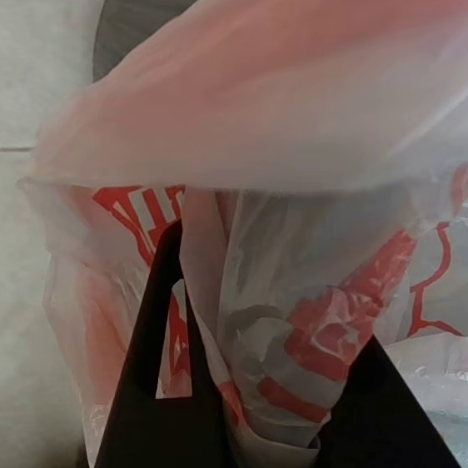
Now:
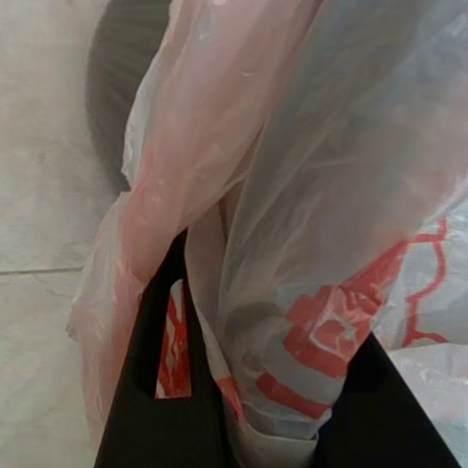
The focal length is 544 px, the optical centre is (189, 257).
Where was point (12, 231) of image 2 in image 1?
[33, 101]
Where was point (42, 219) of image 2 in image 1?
[68, 88]
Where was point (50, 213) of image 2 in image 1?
[76, 82]
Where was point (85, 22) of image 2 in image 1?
out of view
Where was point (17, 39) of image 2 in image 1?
out of view
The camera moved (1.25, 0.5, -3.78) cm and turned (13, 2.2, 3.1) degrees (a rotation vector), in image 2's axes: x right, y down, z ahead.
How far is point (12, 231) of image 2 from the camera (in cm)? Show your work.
Match in image 1: (33, 101)
Lens distortion: small
With the camera's turn undone = (33, 101) rotated by (-13, -2.2, -3.1) degrees = (11, 236)
Disparity in y = 236 − 231 = 5 px, too small to triangulate
Estimated depth ≈ 38.8 cm
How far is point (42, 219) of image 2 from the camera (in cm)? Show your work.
Match in image 1: (68, 88)
Lens distortion: small
With the camera's turn undone = (68, 88) rotated by (-13, -2.2, -3.1) degrees = (46, 223)
Disparity in x = 46 − 42 = 4 px, too small to triangulate
Estimated depth ≈ 39.3 cm
